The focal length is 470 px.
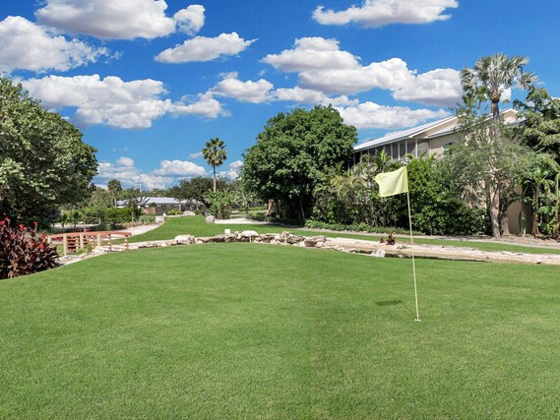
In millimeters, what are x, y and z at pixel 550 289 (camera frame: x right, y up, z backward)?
(6254, -1842, -10625)

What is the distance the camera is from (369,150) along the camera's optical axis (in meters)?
39.1

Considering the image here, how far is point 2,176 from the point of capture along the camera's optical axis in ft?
87.4

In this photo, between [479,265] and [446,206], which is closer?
[479,265]

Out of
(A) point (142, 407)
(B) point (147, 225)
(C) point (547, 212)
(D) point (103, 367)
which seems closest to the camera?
(A) point (142, 407)

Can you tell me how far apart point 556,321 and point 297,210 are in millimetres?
37542

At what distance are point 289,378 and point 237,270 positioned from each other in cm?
788

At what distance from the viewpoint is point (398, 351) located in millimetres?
6495

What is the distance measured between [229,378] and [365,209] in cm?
3020

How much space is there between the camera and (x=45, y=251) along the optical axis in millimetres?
14470

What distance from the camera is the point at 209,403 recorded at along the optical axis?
4.97m

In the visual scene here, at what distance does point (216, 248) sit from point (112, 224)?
27.9 meters

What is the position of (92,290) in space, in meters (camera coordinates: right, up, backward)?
(-4.17, -1.79, -10.42)

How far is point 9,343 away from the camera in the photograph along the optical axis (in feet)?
23.0

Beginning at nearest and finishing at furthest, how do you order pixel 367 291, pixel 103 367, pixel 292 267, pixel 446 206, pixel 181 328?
pixel 103 367 → pixel 181 328 → pixel 367 291 → pixel 292 267 → pixel 446 206

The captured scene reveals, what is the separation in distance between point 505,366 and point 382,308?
3.18m

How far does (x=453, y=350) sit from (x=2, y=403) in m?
5.61

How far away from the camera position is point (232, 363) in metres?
6.04

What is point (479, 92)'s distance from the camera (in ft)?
83.7

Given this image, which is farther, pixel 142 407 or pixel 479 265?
pixel 479 265

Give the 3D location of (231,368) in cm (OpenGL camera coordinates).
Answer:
(-61, -200, -588)

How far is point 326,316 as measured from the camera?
8375 millimetres

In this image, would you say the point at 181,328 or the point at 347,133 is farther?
the point at 347,133
